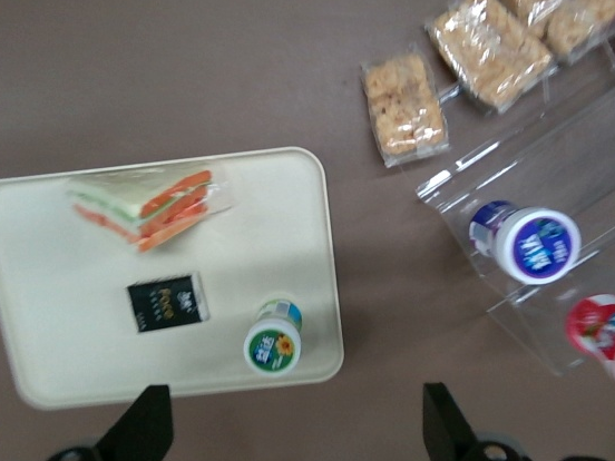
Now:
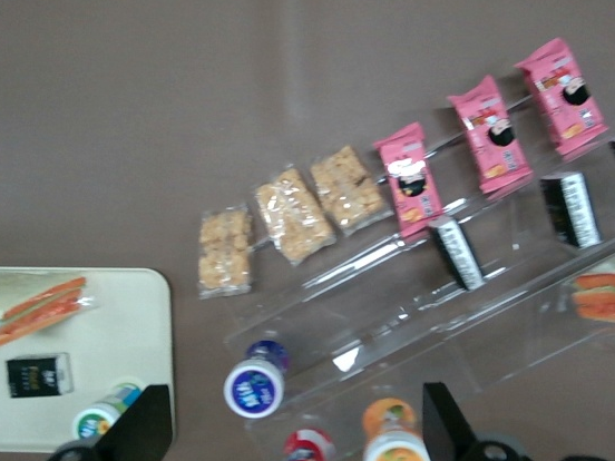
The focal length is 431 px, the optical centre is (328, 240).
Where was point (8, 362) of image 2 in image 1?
[129, 289]
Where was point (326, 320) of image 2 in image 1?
[523, 188]
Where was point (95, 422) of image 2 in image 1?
[272, 340]
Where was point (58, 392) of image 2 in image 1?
[198, 318]
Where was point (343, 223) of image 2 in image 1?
[572, 42]
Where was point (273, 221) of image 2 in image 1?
[463, 59]
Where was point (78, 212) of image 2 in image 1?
[192, 84]
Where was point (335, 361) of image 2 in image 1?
hidden
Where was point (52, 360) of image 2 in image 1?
[187, 279]
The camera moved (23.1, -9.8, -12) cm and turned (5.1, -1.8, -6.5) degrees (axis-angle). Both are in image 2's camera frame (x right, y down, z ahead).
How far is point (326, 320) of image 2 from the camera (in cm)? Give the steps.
Match in image 1: (523, 188)
Lens distortion: small
With the camera's turn undone = (523, 188) rotated by (-5.1, 1.8, 6.5) degrees = (541, 249)
Parallax in x = 541 − 326 = 215 px
Pixels from centre = 541 − 328 = 213 px
Depth = (focal length × move right − pixels from centre × move ahead) / parallax = (431 × 23.1 − 213 × (-12)) / 215 = (9956.1 − (-2556)) / 215 = 12512.1 / 215 = 58.2 cm
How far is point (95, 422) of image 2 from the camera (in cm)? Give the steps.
Match in image 1: (272, 340)
Lens distortion: small
With the camera's turn undone = (272, 340) rotated by (-5.1, 1.8, 6.5) degrees = (271, 374)
Parallax in x = 271 − 95 = 176 px
Pixels from centre = 271 − 328 = -57 px
Depth = (focal length × move right − pixels from centre × move ahead) / parallax = (431 × 23.1 − (-57) × (-12)) / 176 = (9956.1 − 684) / 176 = 9272.1 / 176 = 52.7 cm
